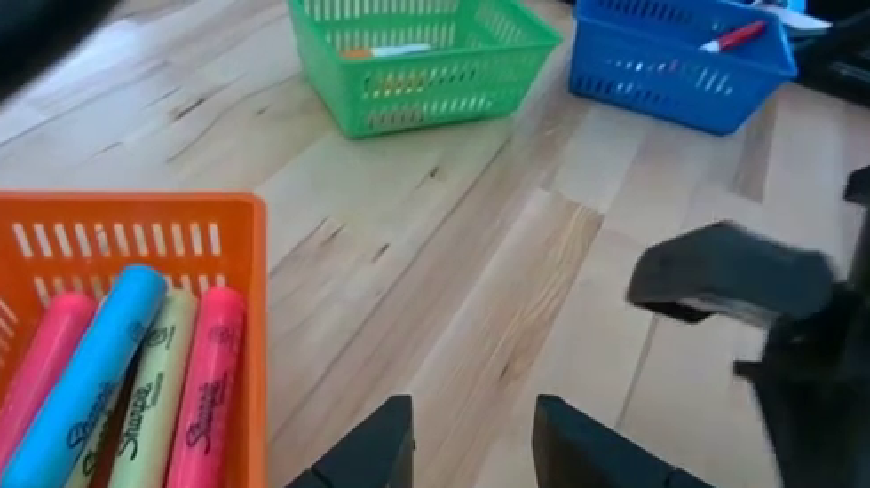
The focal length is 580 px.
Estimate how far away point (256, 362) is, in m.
0.18
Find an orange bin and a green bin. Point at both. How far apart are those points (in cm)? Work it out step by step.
Orange bin: at (16, 247), depth ≈ 21.7 cm
Green bin: at (458, 82), depth ≈ 35.1 cm
Difference in the image plane ≈ 21.3 cm
Depth difference = 35.1 - 21.7 = 13.4 cm
Total distance = √(difference in the image plane² + depth difference²) = √(21.3² + 13.4²) = 25.2 cm
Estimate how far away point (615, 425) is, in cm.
25.0
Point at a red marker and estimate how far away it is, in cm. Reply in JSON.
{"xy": [746, 34], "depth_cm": 43.3}
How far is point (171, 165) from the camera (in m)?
0.32
